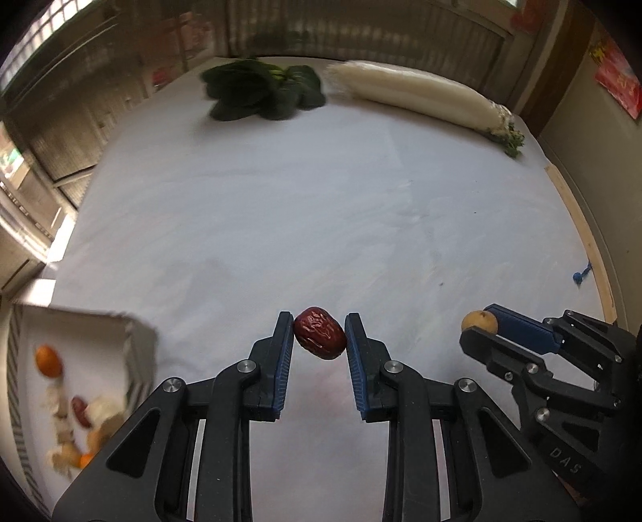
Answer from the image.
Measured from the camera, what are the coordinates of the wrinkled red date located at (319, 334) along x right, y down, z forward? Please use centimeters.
0.1, 3.3, 11.0

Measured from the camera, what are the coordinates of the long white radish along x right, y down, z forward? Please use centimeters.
14.2, -23.8, 26.2

